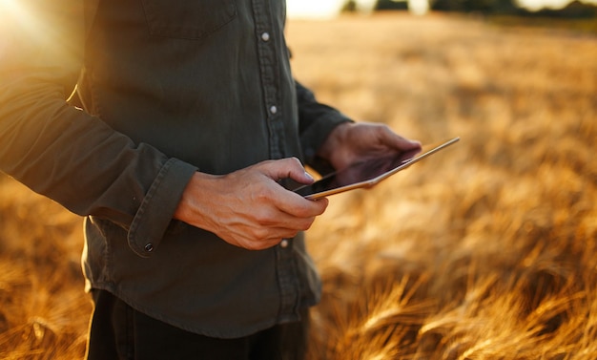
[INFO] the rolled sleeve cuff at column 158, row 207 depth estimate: 57 centimeters
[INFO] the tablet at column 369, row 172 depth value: 75 centimeters
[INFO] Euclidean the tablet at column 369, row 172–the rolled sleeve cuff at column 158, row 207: 28 centimeters
